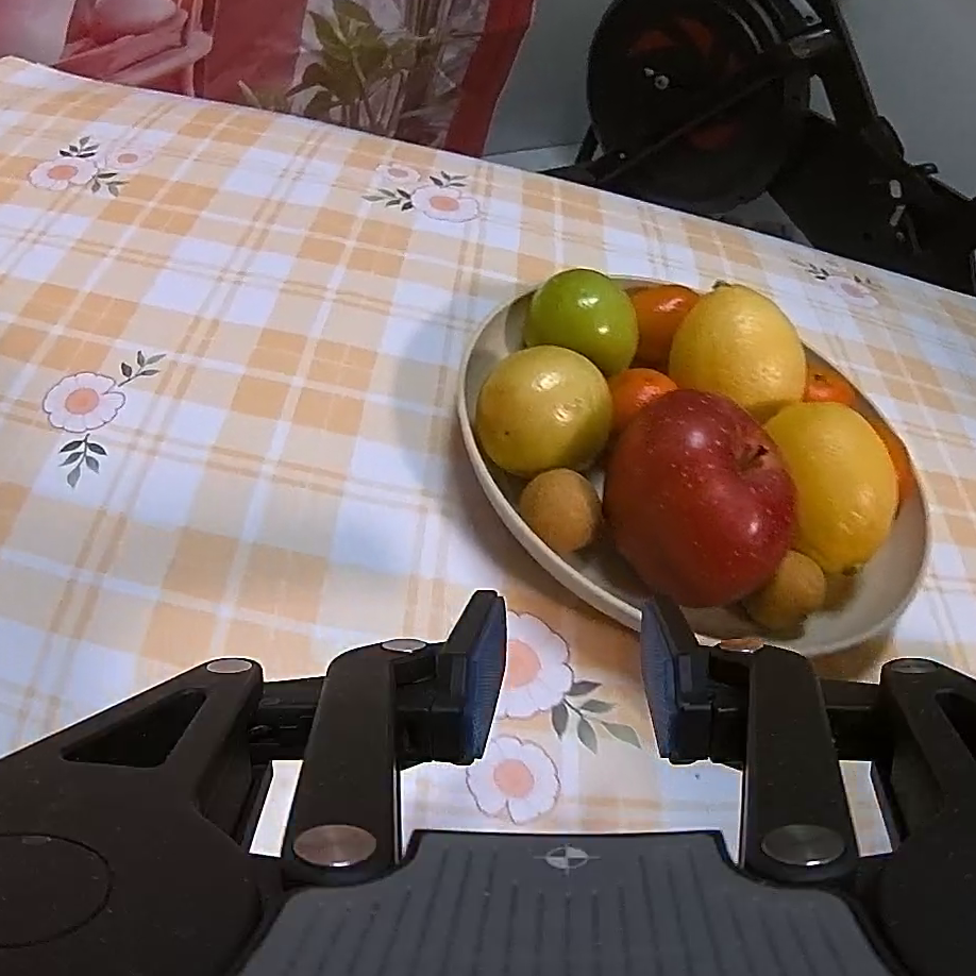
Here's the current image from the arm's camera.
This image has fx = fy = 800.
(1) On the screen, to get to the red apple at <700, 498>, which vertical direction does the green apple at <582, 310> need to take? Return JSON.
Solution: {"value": "down"}
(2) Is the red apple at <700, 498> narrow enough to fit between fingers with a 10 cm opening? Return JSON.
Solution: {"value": true}
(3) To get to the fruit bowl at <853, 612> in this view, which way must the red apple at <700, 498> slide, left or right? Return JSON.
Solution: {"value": "right"}
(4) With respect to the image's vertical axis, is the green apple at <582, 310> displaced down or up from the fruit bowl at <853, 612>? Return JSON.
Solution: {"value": "up"}
